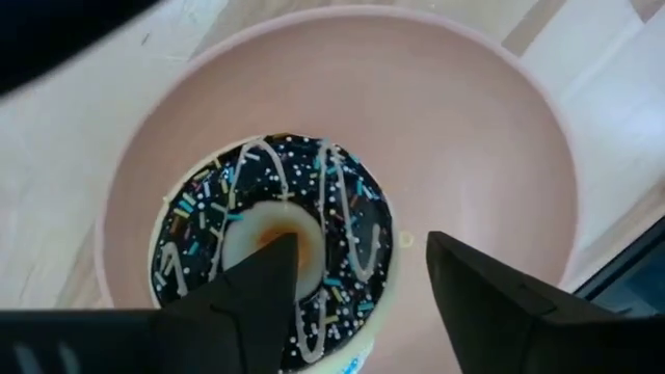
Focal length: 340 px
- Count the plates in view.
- One plate.
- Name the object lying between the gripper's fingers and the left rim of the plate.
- It is a chocolate-frosted donut with sprinkles.
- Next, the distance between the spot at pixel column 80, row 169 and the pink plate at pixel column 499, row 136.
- 17.4cm
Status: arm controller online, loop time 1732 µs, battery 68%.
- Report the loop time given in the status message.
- 1732 µs
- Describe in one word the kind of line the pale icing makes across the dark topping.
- Zigzag
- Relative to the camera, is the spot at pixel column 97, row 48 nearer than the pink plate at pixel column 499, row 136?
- Yes
